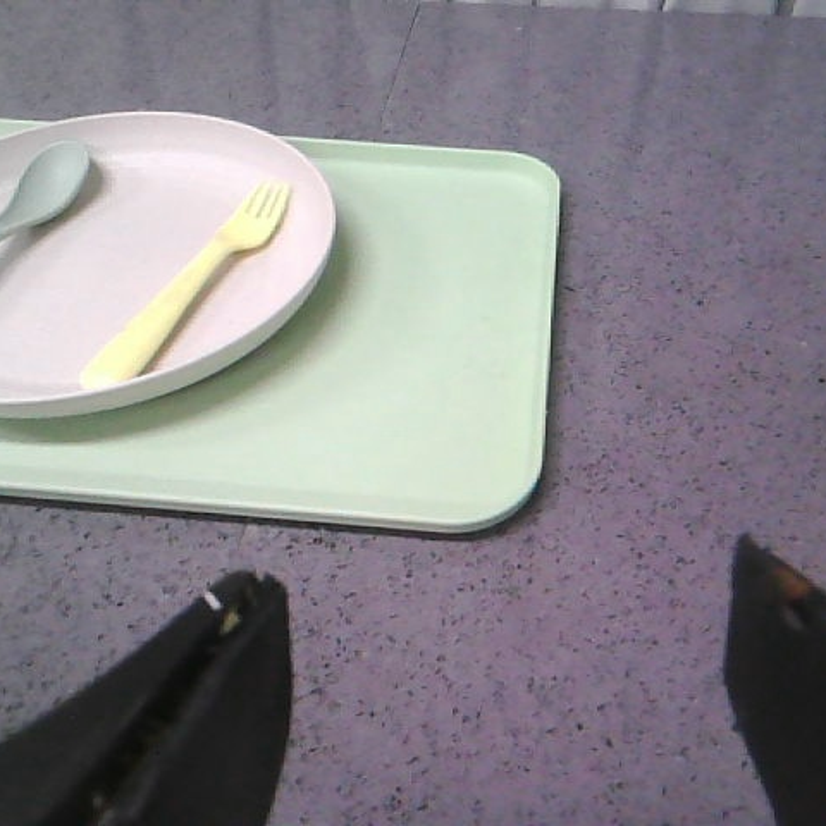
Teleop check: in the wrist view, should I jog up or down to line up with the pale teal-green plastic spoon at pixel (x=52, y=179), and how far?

0.017 m up

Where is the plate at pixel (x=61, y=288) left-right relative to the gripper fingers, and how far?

0.211 m to the left

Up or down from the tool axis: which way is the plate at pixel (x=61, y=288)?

down

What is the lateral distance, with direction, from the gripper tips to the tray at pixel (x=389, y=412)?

0.045 m to the left

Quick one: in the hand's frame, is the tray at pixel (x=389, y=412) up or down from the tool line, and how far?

0.063 m down

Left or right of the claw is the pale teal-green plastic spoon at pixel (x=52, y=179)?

left

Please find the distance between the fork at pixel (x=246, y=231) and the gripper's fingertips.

0.369 m

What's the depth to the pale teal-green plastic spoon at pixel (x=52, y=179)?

0.461 m

